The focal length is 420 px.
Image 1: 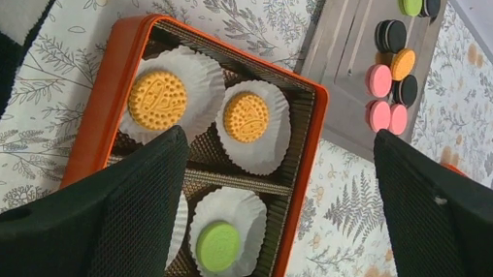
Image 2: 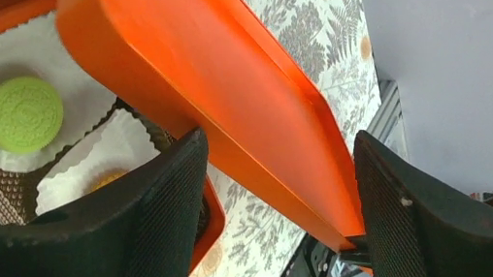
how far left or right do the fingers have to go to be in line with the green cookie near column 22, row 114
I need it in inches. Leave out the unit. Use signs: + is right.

-5.8

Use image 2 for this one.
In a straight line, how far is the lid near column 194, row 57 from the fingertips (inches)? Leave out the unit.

3.1

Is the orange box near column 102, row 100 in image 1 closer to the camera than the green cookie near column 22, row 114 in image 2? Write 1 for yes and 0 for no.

0

